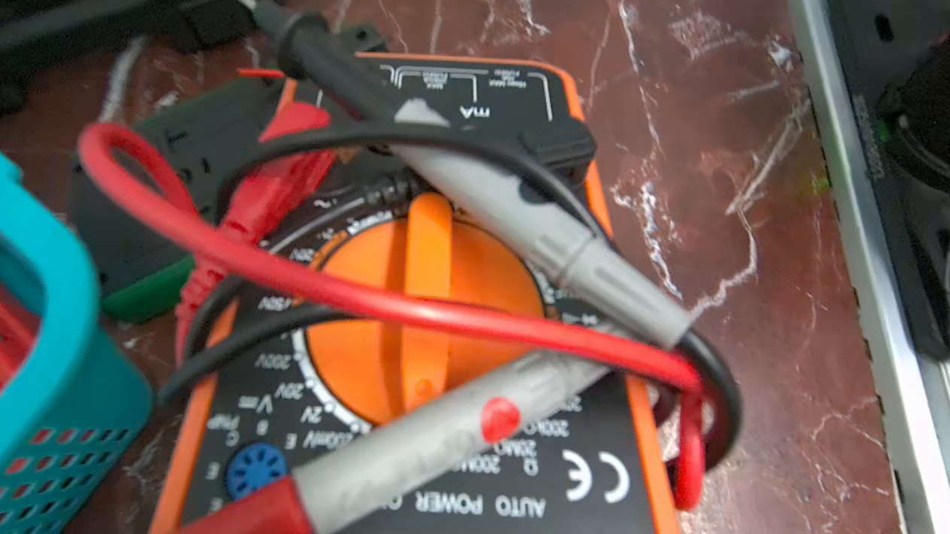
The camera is 227 mm above the work surface.
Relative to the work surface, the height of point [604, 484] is 146 mm.
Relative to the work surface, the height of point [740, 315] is 0 mm.
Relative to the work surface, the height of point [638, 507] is 146 mm.
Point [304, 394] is 148 mm above the work surface.
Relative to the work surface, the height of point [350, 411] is 147 mm.
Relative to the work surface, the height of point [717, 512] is 0 mm.
